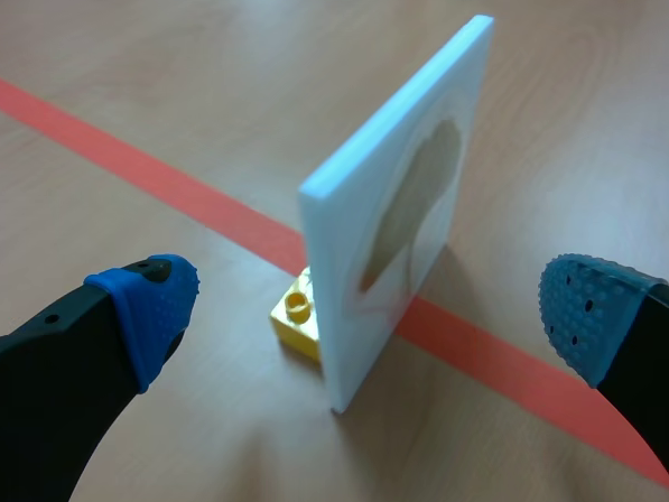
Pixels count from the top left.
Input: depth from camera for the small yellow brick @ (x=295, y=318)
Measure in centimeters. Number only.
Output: 14.9
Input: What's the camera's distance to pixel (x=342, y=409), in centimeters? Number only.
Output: 15.0
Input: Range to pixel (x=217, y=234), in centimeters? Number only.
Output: 19.6
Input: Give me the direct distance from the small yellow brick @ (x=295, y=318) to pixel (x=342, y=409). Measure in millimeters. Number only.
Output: 35
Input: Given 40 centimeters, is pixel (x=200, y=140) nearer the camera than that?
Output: Yep.
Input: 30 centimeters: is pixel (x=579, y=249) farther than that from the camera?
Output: Nope.
